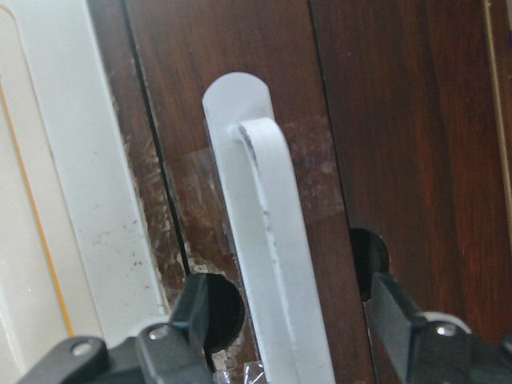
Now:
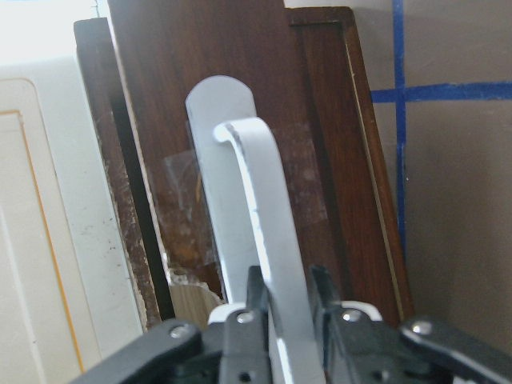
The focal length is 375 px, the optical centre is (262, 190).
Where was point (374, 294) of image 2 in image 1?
[492, 322]
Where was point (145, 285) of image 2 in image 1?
hidden
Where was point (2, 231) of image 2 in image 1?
out of view
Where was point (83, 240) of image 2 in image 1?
[96, 252]
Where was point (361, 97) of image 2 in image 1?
[497, 39]
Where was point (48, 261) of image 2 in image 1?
[46, 282]
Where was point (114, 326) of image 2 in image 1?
hidden
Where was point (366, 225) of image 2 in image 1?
[491, 228]
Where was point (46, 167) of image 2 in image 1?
[37, 145]
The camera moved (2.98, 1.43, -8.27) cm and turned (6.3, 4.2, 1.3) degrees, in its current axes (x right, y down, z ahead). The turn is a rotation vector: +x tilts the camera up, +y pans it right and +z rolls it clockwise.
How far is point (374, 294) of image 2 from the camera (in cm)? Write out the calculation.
Same point in image 1: (492, 322)
Lens distortion: small
Without the rotation = (492, 322) rotated by (-6.3, -4.2, -1.3) degrees = (468, 359)
Parallax in x = 468 - 374 = 94 px
Pixels from centre = 468 - 262 = 206 px
Depth = (focal length * move right - pixels from centre * move ahead) / parallax = (375 * 2.98 - 206 * (-8.27)) / 94 = (1117.5 - (-1703.62)) / 94 = 2821.12 / 94 = 30.0 cm
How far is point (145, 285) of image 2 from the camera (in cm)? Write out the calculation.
Same point in image 1: hidden, so can't triangulate
Depth ~ 23.7 cm
